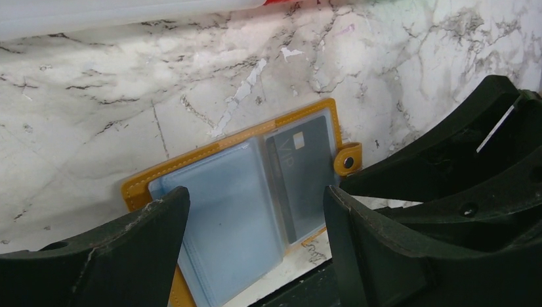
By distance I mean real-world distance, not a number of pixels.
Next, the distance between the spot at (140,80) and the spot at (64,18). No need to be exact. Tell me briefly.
They're about 2 in apart.
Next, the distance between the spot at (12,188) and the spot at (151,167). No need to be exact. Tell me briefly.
They're about 2 in apart.
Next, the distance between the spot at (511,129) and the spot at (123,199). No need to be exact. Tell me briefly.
They're about 9 in apart.
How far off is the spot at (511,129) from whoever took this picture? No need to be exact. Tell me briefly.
It's roughly 6 in from the lens.
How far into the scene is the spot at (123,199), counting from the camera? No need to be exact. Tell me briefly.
The depth is 6 in.
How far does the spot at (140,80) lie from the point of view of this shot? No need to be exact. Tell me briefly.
Around 6 in.
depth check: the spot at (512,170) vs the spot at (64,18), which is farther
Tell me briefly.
Farther: the spot at (512,170)
